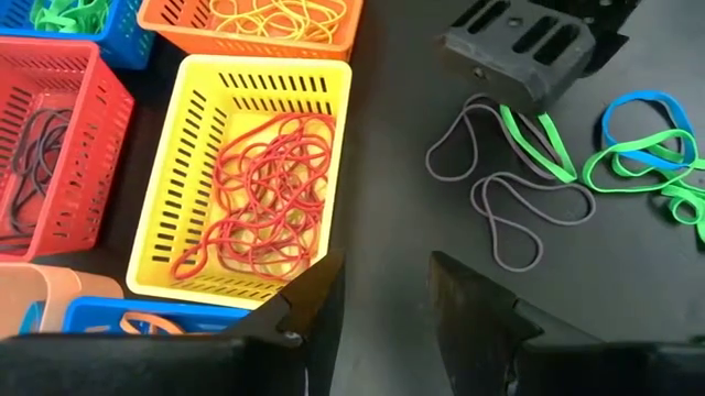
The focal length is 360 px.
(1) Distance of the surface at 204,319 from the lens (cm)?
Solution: 23.3 centimeters
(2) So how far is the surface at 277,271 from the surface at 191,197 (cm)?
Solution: 7.7 centimeters
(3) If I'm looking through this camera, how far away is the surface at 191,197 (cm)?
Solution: 24.3 centimeters
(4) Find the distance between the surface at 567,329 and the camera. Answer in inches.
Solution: 2.4 inches
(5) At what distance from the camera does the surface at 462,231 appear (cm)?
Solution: 24.6 centimeters
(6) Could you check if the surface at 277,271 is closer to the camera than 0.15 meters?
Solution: no
